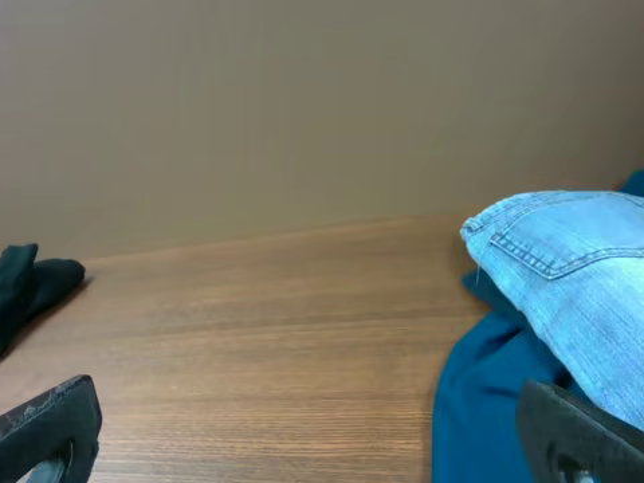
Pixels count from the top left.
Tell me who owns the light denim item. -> I can't tell from the photo who owns it.
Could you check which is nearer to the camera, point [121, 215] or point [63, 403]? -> point [63, 403]
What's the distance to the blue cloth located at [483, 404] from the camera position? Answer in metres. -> 0.283
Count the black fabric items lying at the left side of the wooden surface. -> There is one black fabric item at the left.
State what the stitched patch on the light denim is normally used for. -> Holding small items, as a pocket
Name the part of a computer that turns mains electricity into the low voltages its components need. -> The power supply unit
